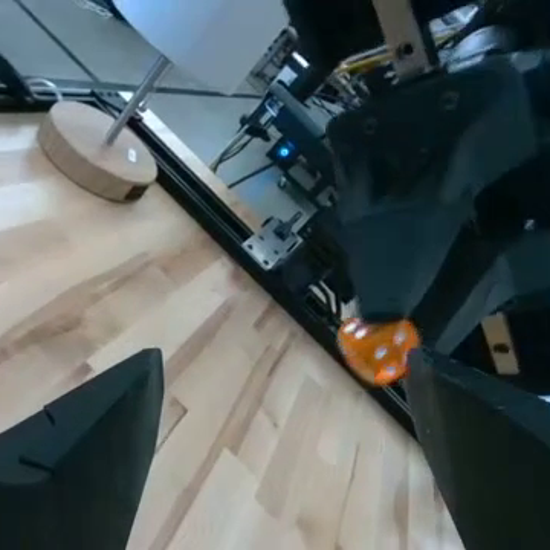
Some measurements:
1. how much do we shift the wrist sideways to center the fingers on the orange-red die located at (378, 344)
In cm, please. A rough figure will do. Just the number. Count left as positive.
-2
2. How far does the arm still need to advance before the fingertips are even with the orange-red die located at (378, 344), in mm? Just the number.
8
